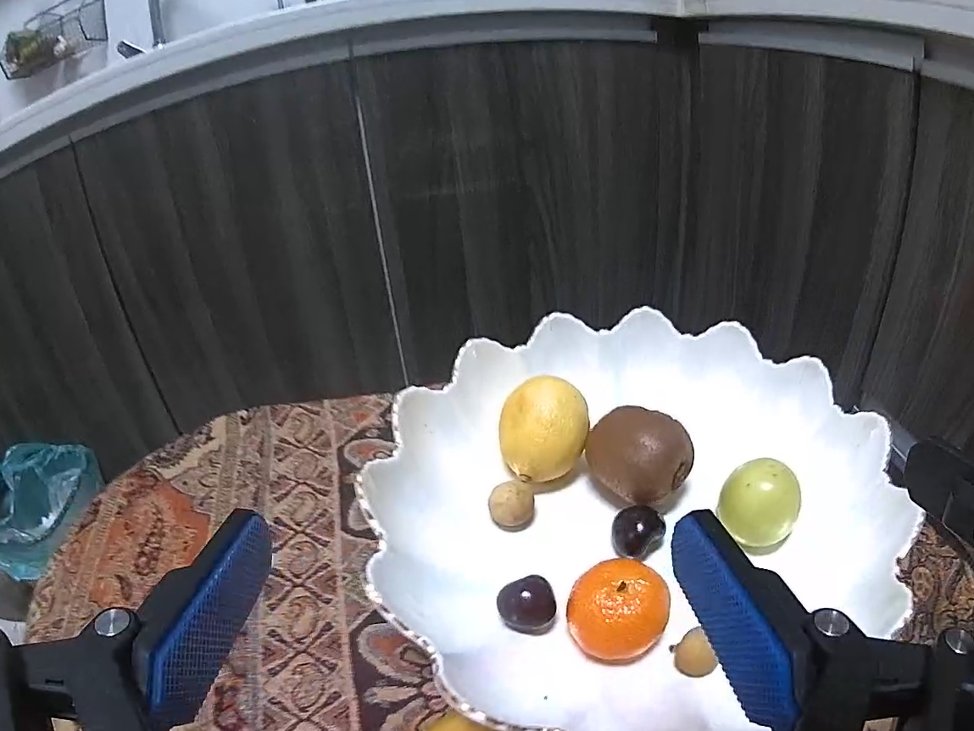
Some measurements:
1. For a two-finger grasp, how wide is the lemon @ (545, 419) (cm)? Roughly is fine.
approx. 5 cm
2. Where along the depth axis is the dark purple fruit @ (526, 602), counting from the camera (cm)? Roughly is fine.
approx. 22 cm
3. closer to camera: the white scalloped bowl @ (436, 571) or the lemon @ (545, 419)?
the white scalloped bowl
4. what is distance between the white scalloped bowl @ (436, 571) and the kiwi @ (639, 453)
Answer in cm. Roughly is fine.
approx. 12 cm
